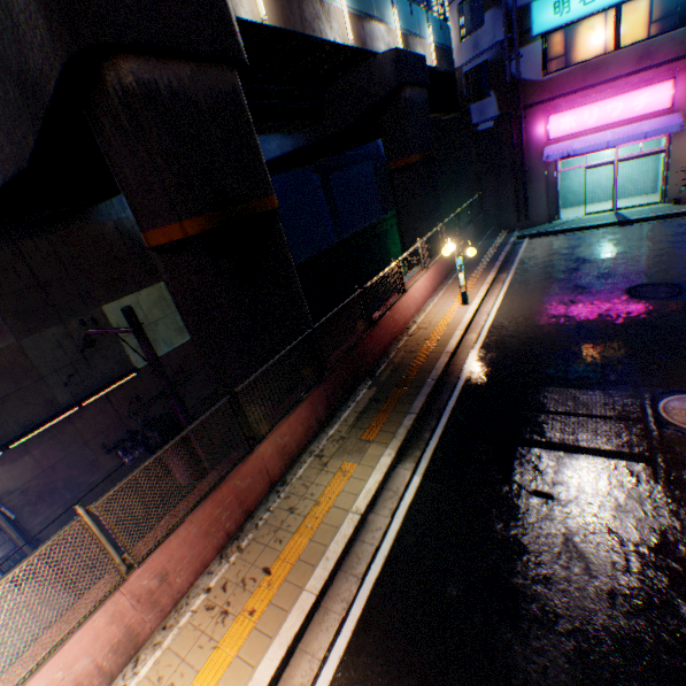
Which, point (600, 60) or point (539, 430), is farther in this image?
point (600, 60)

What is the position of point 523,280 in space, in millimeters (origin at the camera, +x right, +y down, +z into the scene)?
(6875, -2369, 14144)

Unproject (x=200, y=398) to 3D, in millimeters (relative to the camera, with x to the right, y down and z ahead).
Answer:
(-7257, 2804, 18586)

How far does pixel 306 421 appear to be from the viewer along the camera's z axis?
8.01m

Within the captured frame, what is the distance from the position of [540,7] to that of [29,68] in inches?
781

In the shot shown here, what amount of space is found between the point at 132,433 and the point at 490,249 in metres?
17.1

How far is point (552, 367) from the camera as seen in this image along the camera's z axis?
8.79 metres

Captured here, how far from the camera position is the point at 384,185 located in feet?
168

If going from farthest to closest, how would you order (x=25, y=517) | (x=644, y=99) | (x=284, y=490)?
(x=644, y=99), (x=25, y=517), (x=284, y=490)

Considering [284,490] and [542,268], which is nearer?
[284,490]

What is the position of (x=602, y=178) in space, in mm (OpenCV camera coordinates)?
(14399, -9120, 20661)

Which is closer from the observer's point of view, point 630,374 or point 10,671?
point 10,671

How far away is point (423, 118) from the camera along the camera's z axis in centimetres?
1809

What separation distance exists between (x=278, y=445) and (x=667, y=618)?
5902 mm

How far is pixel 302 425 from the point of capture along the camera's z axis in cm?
791

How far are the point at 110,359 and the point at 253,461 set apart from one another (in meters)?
11.6

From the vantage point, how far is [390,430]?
25.9 feet

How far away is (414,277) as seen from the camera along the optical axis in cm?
1399

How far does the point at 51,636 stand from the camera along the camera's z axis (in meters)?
4.43

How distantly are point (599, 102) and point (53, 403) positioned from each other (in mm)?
26113

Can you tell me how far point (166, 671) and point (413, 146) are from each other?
19.3 m

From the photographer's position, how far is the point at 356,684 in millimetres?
4266

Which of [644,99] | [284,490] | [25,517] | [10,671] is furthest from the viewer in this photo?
[644,99]
